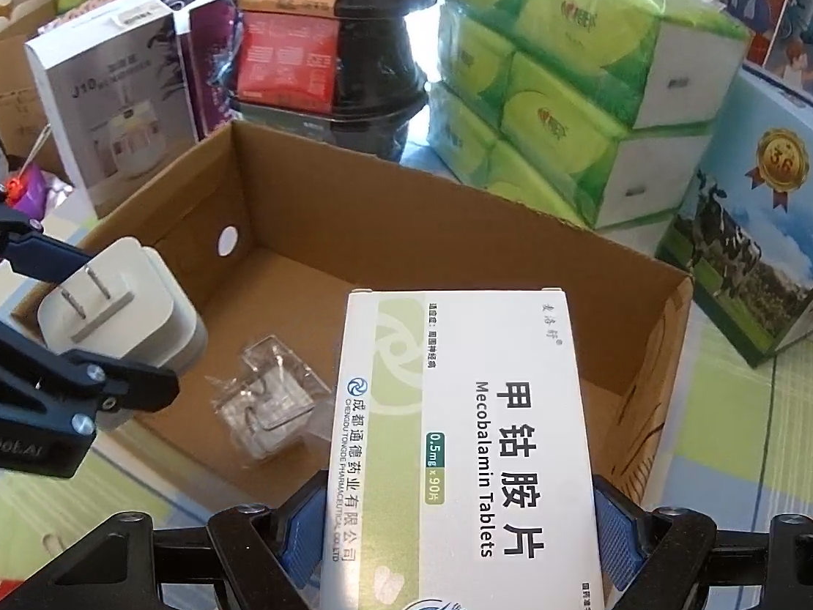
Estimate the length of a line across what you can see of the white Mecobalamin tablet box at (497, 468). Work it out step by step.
Actual size ≈ 6.3 cm
Edges: (329, 466), (590, 470)
Apparent size = √((590 - 329)² + (470 - 466)²) = 261 px
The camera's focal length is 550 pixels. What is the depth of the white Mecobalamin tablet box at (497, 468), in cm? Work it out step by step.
Distance = focal length · actual size / apparent size = 550 · 6.3 / 261 = 13.3 cm
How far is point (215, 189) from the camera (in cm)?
35.9
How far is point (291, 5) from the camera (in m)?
0.365
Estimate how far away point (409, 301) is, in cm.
15.6
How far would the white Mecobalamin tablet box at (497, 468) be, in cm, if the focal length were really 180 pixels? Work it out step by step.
Distance = focal length · actual size / apparent size = 180 · 6.3 / 261 = 4.3 cm
